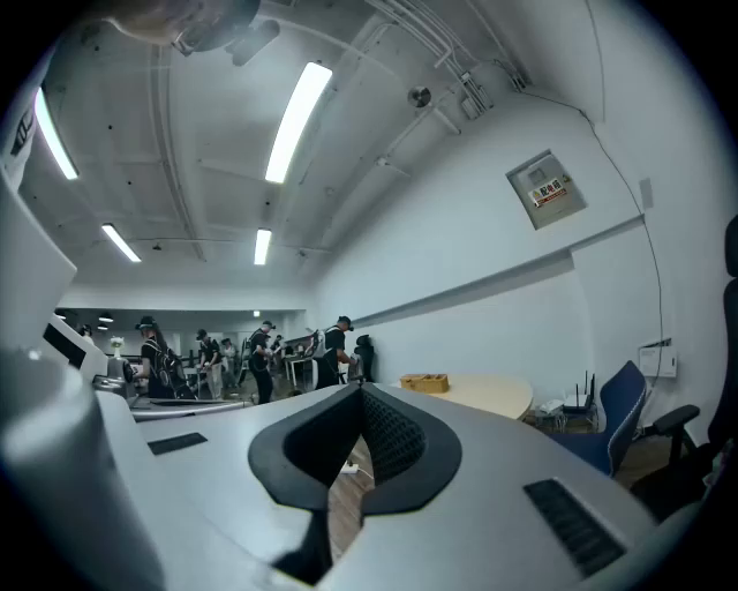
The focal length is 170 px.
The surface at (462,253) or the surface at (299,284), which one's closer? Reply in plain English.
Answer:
It's the surface at (462,253).
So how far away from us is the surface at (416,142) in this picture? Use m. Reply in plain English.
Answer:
Depth: 1.52 meters.
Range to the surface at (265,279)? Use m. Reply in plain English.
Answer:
About 3.74 meters.
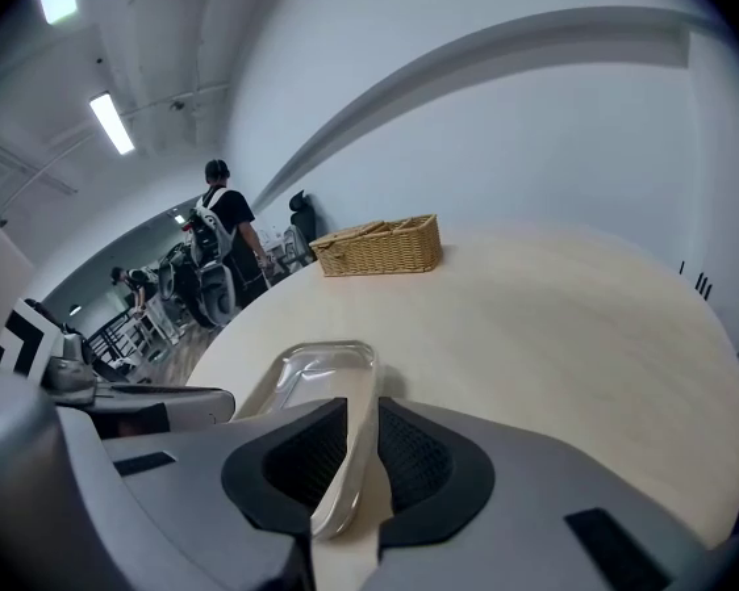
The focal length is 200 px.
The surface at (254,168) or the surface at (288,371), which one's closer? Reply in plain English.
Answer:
It's the surface at (288,371).
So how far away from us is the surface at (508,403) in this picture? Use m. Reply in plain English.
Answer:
Depth: 0.13 meters.
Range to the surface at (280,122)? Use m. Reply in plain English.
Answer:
About 1.26 meters.
